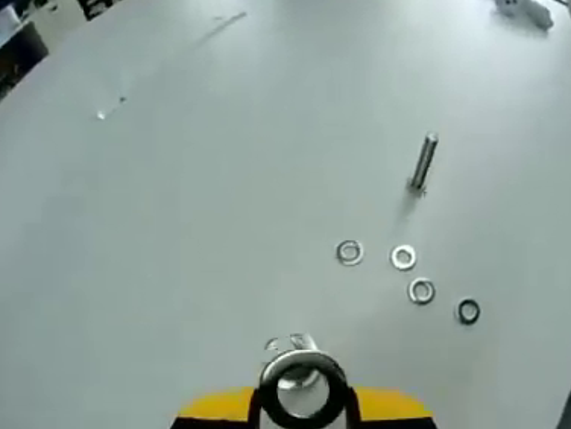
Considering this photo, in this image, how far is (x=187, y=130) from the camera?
0.330 m

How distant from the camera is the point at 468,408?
0.531 ft

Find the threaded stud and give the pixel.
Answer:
[289, 346]

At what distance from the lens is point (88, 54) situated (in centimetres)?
54.5

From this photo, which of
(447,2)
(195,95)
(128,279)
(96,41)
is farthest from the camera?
(96,41)

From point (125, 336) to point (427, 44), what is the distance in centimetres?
48.6

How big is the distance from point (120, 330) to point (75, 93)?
0.454 metres

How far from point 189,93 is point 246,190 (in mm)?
181

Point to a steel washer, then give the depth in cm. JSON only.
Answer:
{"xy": [302, 390], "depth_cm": 18.8}

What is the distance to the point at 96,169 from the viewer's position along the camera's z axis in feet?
1.075

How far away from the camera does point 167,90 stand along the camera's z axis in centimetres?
38.1

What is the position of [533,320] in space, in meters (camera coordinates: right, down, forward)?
(0.190, 0.076, 0.182)

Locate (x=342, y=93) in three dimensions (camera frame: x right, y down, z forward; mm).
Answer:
(60, -131, 326)

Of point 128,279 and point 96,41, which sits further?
point 96,41

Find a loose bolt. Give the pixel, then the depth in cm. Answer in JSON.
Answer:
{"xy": [422, 162], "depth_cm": 22.2}

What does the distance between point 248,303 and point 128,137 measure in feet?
0.838

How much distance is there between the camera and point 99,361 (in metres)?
0.214

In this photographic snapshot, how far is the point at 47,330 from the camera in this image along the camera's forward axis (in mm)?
233

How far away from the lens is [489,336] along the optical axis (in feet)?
0.603
